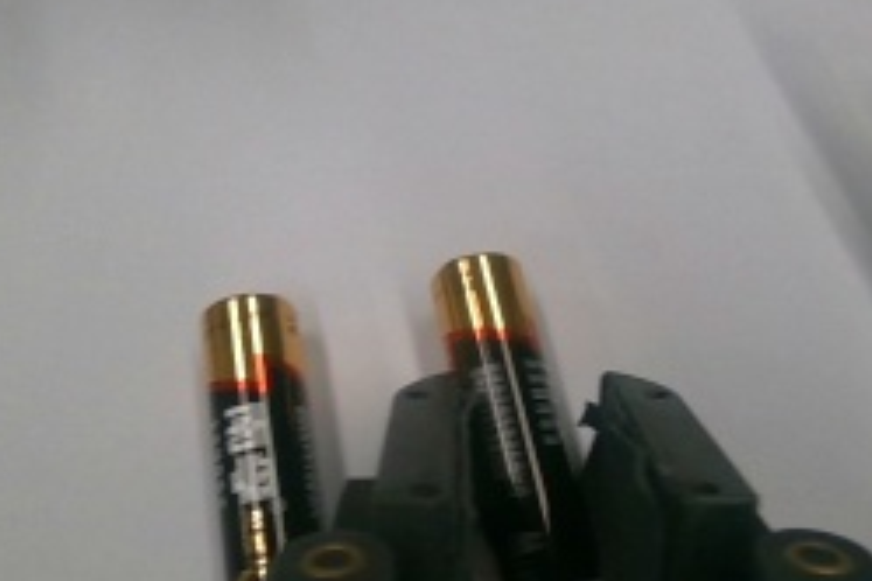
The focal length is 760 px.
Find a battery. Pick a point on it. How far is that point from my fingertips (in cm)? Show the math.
Where the fingertips would meet: pixel (528, 433), depth: about 11.2 cm
Battery: pixel (253, 344), depth: about 10.8 cm
Ahead = object depth - fingertip depth = 10.8 - 11.2 = -0.4 cm
Right of the fingertips: about -3.9 cm
Down from the fingertips: about -1.3 cm
Straight-line distance = sqrt(ahead^2 + right^2 + down^2) = sqrt((-0.4)^2 + (-3.9)^2 + (-1.3)^2) = 4.1 cm
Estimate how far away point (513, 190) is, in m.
0.13
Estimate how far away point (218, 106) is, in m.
0.14
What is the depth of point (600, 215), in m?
0.13
